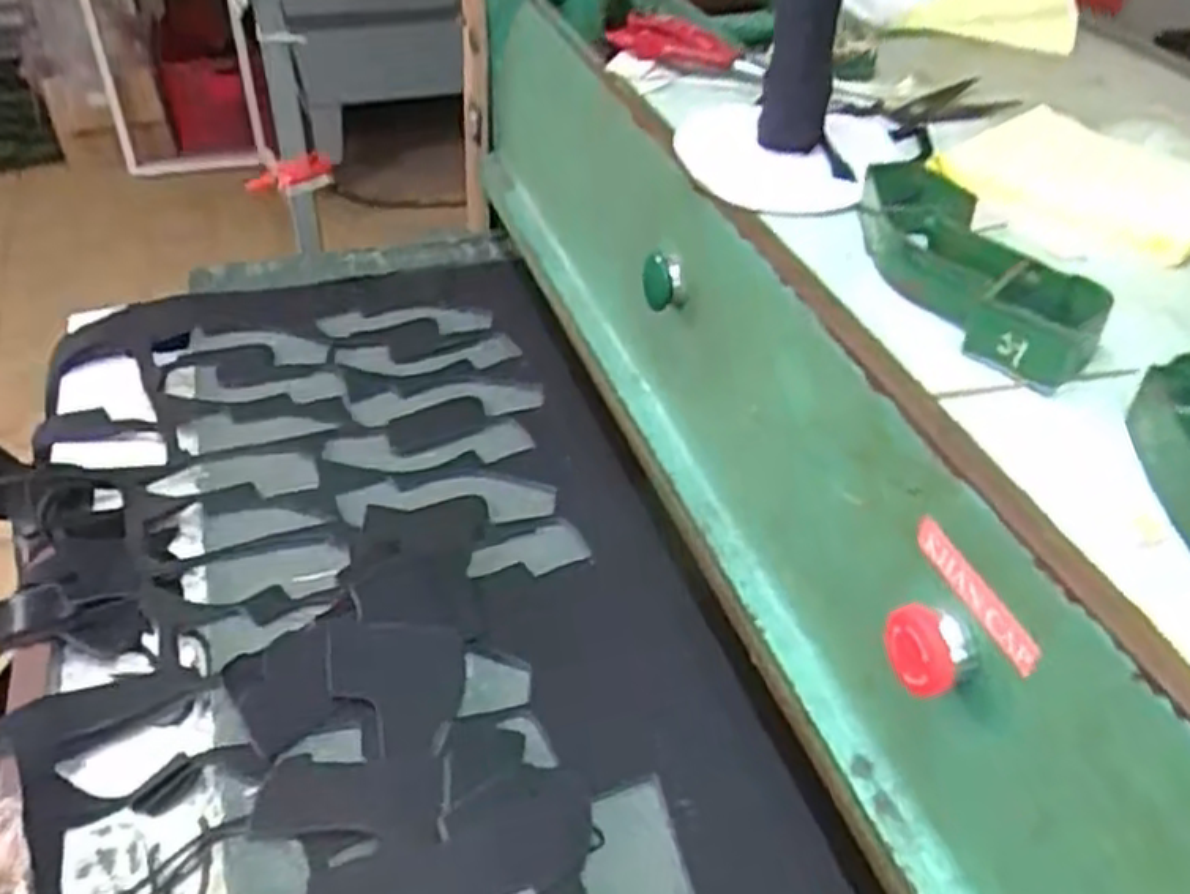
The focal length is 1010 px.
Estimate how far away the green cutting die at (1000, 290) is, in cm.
50.4
